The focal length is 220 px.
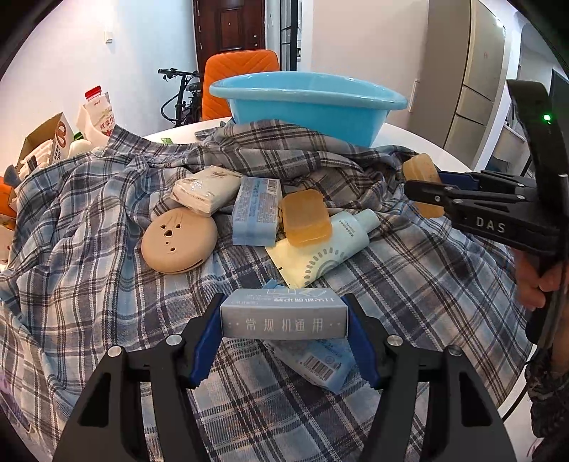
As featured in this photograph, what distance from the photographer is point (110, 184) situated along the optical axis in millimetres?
204

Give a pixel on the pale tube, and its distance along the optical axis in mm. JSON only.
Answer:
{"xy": [323, 248], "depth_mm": 191}

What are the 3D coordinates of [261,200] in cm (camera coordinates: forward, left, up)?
(21.3, 2.3, 3.9)

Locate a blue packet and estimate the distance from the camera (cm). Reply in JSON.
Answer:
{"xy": [256, 209], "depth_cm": 20.6}

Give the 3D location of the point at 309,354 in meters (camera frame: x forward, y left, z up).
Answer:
(0.128, -0.017, -0.074)

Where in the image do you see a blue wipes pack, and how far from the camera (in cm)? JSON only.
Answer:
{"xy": [314, 359], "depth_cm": 12.5}

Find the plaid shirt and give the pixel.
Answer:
(88, 267)

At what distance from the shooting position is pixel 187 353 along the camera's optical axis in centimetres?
6.8

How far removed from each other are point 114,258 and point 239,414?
18.4cm

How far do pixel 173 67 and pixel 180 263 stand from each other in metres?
2.733

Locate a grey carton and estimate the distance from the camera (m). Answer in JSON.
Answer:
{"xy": [284, 317], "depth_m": 0.100}

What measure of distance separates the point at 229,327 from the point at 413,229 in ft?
0.687

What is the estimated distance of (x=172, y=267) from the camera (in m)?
0.177

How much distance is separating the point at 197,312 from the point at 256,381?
0.075 metres

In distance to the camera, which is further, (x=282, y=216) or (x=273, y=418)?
(x=282, y=216)

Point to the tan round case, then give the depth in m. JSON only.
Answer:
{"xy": [177, 239], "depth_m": 0.193}

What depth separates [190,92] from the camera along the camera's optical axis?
148.4 centimetres

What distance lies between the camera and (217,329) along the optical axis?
9.6 centimetres

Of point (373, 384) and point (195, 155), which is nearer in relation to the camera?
point (373, 384)

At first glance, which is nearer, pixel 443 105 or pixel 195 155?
pixel 195 155

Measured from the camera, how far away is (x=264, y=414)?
0.376ft

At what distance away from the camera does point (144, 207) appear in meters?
0.231

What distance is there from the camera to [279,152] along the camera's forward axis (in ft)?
0.734
